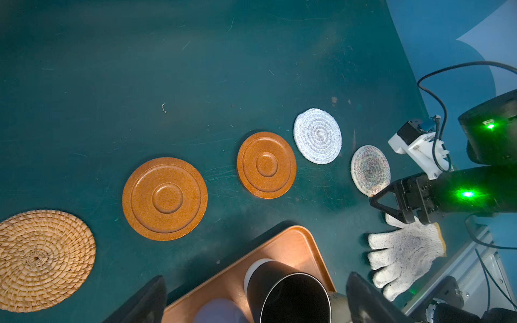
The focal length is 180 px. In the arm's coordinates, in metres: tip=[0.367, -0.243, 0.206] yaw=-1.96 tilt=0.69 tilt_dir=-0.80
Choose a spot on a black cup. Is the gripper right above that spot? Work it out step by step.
Black cup: at (288, 296)
Where the gripper would land: (213, 233)
Error right in the image ≈ 0.110 m
Error up in the image ≈ -0.088 m
Image right, in the arm's axes = (cos(yaw), sin(yaw)) = (cos(-1.96), sin(-1.96)) = (-0.379, -0.925)
Image up, in the arm's axes = (-sin(yaw), cos(yaw)) = (0.925, -0.379)
Move = error right × image right + error up × image up = 0.110 × (-0.379, -0.925) + (-0.088) × (0.925, -0.379) = (-0.123, -0.068) m
Target = tip + move = (0.367, -0.243) + (-0.123, -0.068) = (0.244, -0.311) m
Distance to move = √((-0.123)² + (-0.068)²) = 0.141 m
Lined up (within 0.02 m)? 0.141 ≥ 0.02, so no
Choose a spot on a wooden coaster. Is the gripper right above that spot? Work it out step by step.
Wooden coaster: at (166, 194)
Where the gripper would land: (213, 233)
Error right in the image ≈ -0.069 m
Error up in the image ≈ 0.054 m
Image right, in the arm's axes = (cos(yaw), sin(yaw)) = (cos(-1.96), sin(-1.96)) = (-0.379, -0.925)
Image up, in the arm's axes = (-sin(yaw), cos(yaw)) = (0.925, -0.379)
Move = error right × image right + error up × image up = -0.069 × (-0.379, -0.925) + 0.054 × (0.925, -0.379) = (0.076, 0.043) m
Target = tip + move = (0.367, -0.243) + (0.076, 0.043) = (0.443, -0.200) m
Distance to move = √(0.076² + 0.043²) = 0.087 m
Lined up (within 0.02 m)? 0.087 ≥ 0.02, so no
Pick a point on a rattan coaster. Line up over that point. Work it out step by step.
Rattan coaster: at (47, 242)
Where the gripper would land: (213, 233)
Error right in the image ≈ -0.192 m
Error up in the image ≈ 0.000 m
Image right, in the arm's axes = (cos(yaw), sin(yaw)) = (cos(-1.96), sin(-1.96)) = (-0.379, -0.925)
Image up, in the arm's axes = (-sin(yaw), cos(yaw)) = (0.925, -0.379)
Move = error right × image right + error up × image up = -0.192 × (-0.379, -0.925) + 0.000 × (0.925, -0.379) = (0.073, 0.178) m
Target = tip + move = (0.367, -0.243) + (0.073, 0.178) = (0.440, -0.065) m
Distance to move = √(0.073² + 0.178²) = 0.192 m
Lined up to begin with (within 0.02 m)? 0.192 ≥ 0.02, so no
